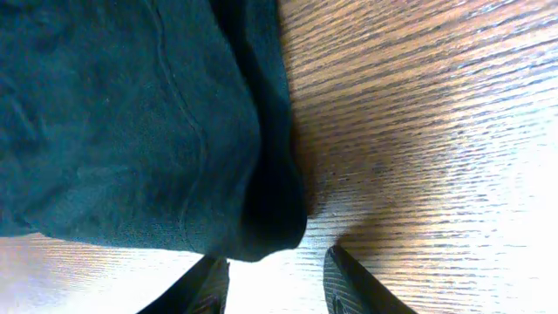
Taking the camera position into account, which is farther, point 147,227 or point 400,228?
point 147,227

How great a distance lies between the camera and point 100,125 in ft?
0.397

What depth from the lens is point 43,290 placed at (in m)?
0.247

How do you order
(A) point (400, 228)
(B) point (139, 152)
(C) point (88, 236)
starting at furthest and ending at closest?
1. (C) point (88, 236)
2. (B) point (139, 152)
3. (A) point (400, 228)

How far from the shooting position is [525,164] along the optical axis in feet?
0.214

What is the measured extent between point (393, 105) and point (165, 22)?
0.240ft

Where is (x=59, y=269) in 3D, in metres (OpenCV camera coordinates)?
(-0.165, 0.087, 0.213)

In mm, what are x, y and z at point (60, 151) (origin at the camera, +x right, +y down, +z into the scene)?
(-110, -2, 143)

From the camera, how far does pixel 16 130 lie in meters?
0.157

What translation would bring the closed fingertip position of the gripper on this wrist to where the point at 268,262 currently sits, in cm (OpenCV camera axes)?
(-0.3, 0.8, 1.8)

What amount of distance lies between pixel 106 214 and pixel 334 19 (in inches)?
5.21

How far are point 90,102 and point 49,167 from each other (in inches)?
2.49

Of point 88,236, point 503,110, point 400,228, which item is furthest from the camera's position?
point 88,236

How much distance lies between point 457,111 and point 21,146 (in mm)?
211

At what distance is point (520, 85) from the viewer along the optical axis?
6.1 centimetres

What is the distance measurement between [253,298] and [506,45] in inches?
4.84

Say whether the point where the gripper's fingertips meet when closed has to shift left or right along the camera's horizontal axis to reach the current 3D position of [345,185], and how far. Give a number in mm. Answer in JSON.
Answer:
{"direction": "right", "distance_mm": 21}

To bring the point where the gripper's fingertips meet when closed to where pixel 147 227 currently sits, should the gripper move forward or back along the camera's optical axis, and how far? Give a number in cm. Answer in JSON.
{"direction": "forward", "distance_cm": 3.0}

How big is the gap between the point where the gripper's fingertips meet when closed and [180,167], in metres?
0.049

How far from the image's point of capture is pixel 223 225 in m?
0.098

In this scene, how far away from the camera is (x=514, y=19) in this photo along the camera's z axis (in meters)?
0.058

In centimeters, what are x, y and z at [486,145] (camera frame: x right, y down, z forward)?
(5.0, -0.3, 6.7)

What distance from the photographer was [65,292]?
0.737ft

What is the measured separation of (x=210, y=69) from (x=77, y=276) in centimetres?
20.6

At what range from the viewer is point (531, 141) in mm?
63

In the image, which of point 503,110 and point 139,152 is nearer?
point 503,110

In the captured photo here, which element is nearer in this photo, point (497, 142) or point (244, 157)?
point (497, 142)
